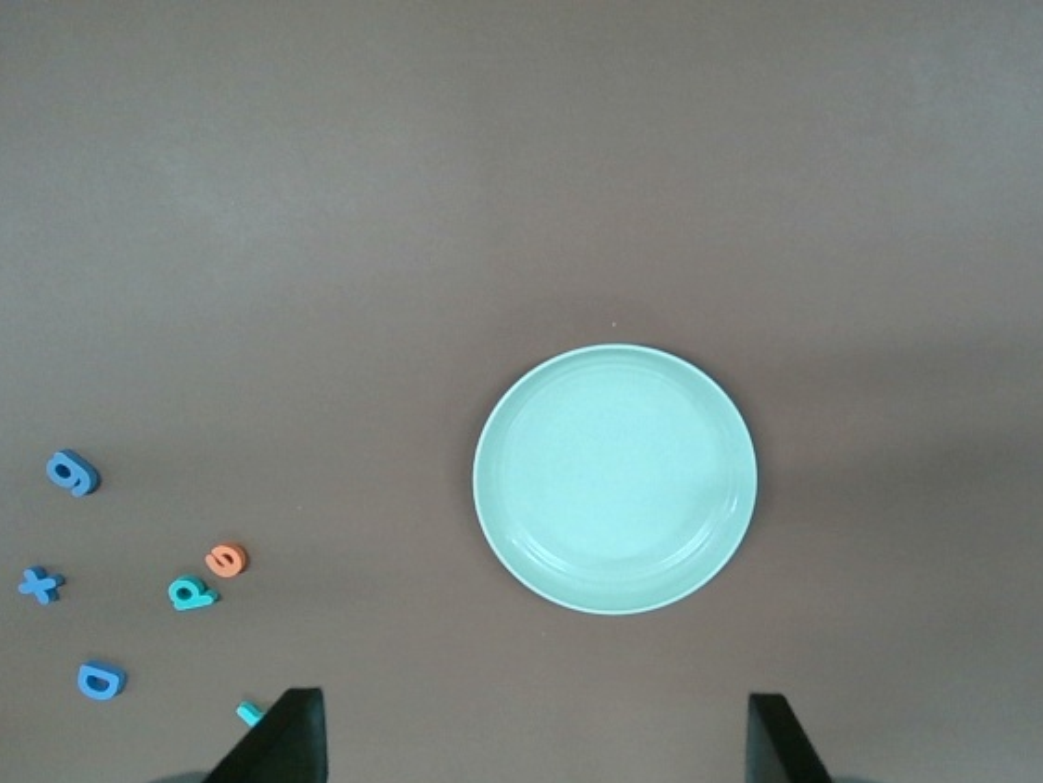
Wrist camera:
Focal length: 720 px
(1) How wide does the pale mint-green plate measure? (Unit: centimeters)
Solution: 19.7 cm
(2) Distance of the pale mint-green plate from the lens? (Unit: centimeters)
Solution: 51.9 cm
